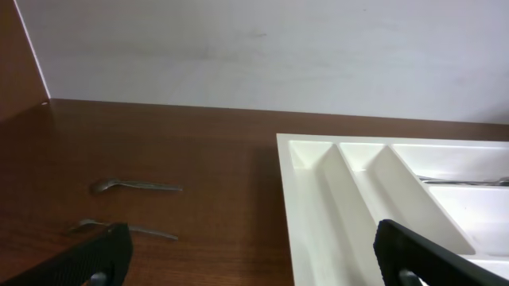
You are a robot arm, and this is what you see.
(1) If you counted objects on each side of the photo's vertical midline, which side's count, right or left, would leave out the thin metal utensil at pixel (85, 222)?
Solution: right
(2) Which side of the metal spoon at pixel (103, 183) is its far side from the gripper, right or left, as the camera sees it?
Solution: left
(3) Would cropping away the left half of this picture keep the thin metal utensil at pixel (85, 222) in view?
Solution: no
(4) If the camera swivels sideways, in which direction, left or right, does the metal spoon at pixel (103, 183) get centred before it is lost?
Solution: left
